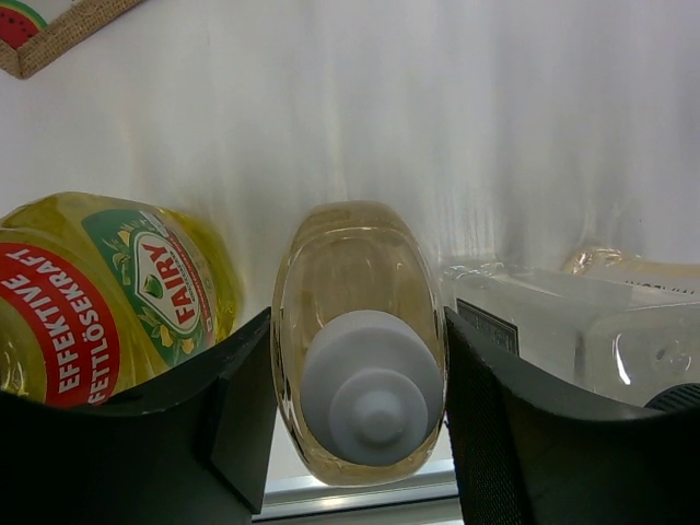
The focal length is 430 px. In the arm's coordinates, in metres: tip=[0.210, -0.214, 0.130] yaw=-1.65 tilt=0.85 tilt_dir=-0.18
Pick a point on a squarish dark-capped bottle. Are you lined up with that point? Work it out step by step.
Squarish dark-capped bottle: at (570, 328)
Going straight down, the gripper lands at: (358, 318)
Offset right in the picture ≈ 0.058 m
Offset up in the picture ≈ 0.001 m
Picture right, in the arm's axes = (cos(yaw), sin(yaw)) = (cos(-1.65), sin(-1.65)) = (-0.079, -0.997)
Picture up, in the arm's axes = (-sin(yaw), cos(yaw)) = (0.997, -0.079)
Move = offset right × picture right + offset up × picture up = 0.058 × (-0.079, -0.997) + 0.001 × (0.997, -0.079) = (-0.004, -0.058) m
Target = tip + move = (0.210, -0.214) + (-0.004, -0.058) = (0.206, -0.272) m
Length of the move = √((-0.004)² + (-0.058)²) = 0.058 m
Lined up (within 0.02 m)? 0.058 ≥ 0.02, so no
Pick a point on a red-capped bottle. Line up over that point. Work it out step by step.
Red-capped bottle: at (108, 295)
Going straight down, the gripper lands at: (358, 318)
Offset right in the picture ≈ -0.072 m
Offset up in the picture ≈ 0.011 m
Picture right, in the arm's axes = (cos(yaw), sin(yaw)) = (cos(-1.65), sin(-1.65)) = (-0.079, -0.997)
Picture up, in the arm's axes = (-sin(yaw), cos(yaw)) = (0.997, -0.079)
Move = offset right × picture right + offset up × picture up = -0.072 × (-0.079, -0.997) + 0.011 × (0.997, -0.079) = (0.017, 0.071) m
Target = tip + move = (0.210, -0.214) + (0.017, 0.071) = (0.227, -0.143) m
Length of the move = √(0.017² + 0.071²) = 0.073 m
Lined up to begin with (within 0.02 m)? 0.073 ≥ 0.02, so no
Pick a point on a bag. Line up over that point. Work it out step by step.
Bag: at (44, 34)
Going straight down, the gripper lands at: (358, 318)
Offset right in the picture ≈ -0.163 m
Offset up in the picture ≈ 0.145 m
Picture right, in the arm's axes = (cos(yaw), sin(yaw)) = (cos(-1.65), sin(-1.65)) = (-0.079, -0.997)
Picture up, in the arm's axes = (-sin(yaw), cos(yaw)) = (0.997, -0.079)
Move = offset right × picture right + offset up × picture up = -0.163 × (-0.079, -0.997) + 0.145 × (0.997, -0.079) = (0.157, 0.151) m
Target = tip + move = (0.210, -0.214) + (0.157, 0.151) = (0.367, -0.063) m
Length of the move = √(0.157² + 0.151²) = 0.218 m
Lined up to begin with (within 0.02 m)? 0.218 ≥ 0.02, so no
